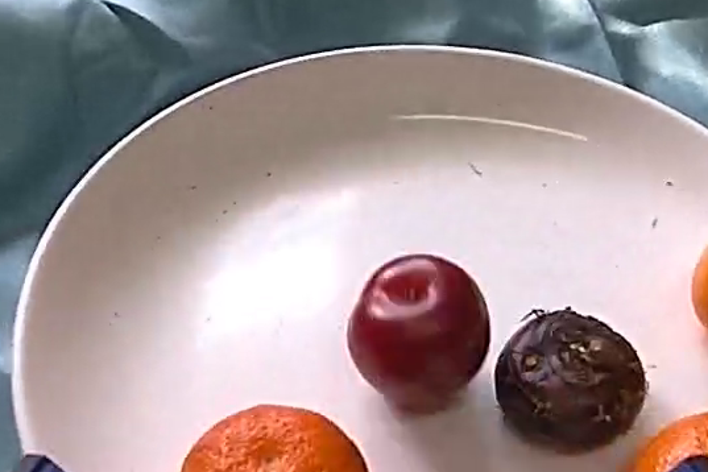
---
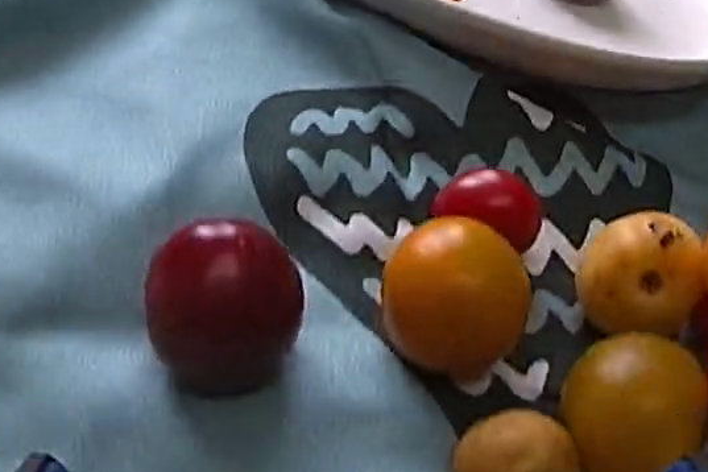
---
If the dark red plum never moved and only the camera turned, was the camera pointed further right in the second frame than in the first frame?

Yes

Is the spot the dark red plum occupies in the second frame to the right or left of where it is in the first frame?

Left

